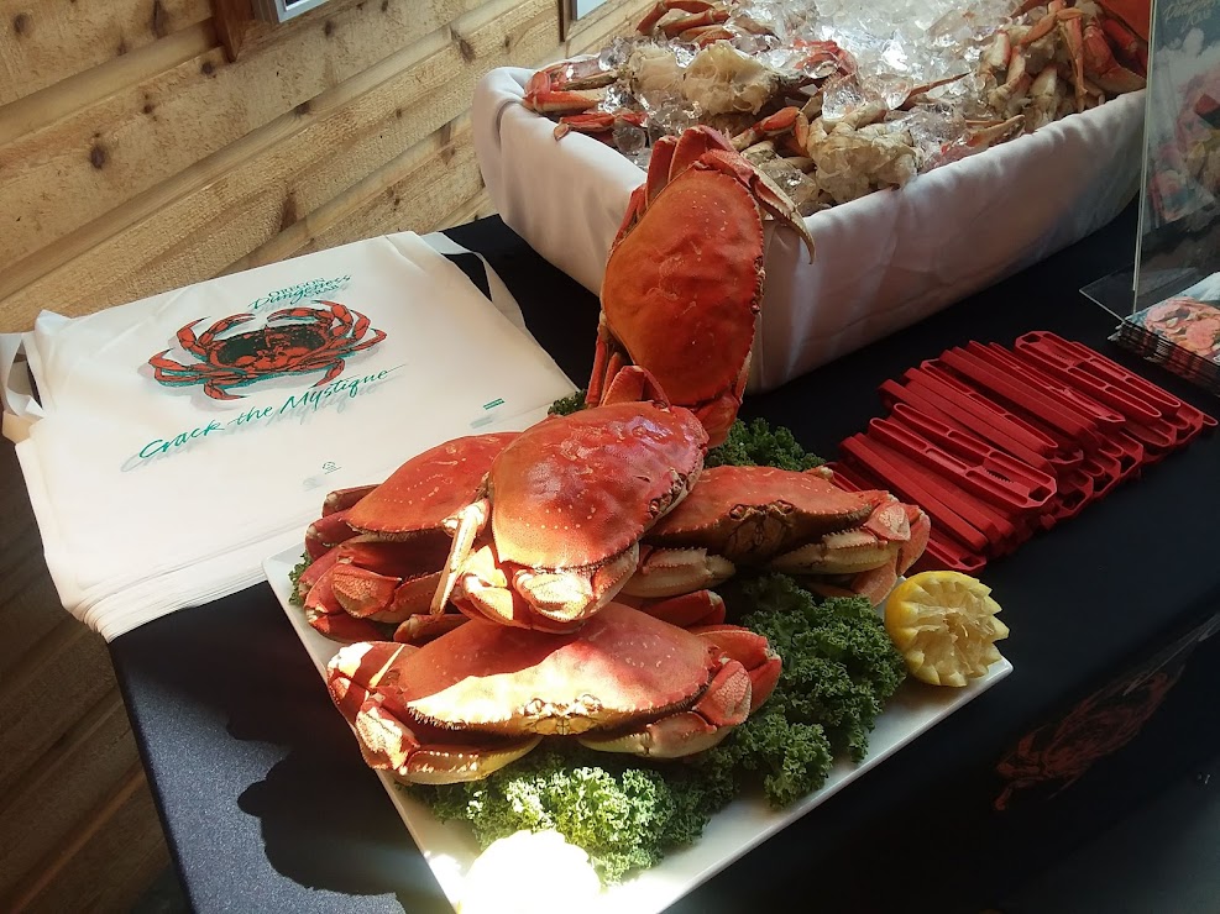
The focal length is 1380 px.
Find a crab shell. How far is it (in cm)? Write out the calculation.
Position in the image: (546, 692)
Opposite edges: (339, 707), (776, 673)
Apparent size = sqrt((776 - 339)^2 + (707 - 673)^2) = 438 px
Physical size ≈ 21.8 cm
Depth = focal length * physical size / apparent size = 1380 * 21.8 / 438 = 68.7 cm
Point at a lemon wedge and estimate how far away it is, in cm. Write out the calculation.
Position in the image: (944, 626)
Opposite edges: (899, 584), (988, 666)
Apparent size = sqrt((988 - 899)^2 + (666 - 584)^2) = 121 px
Physical size ≈ 6.6 cm
Depth = focal length * physical size / apparent size = 1380 * 6.6 / 121 = 75.3 cm
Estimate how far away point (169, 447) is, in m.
0.963
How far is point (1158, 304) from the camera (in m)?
1.034
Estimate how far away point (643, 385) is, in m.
0.803
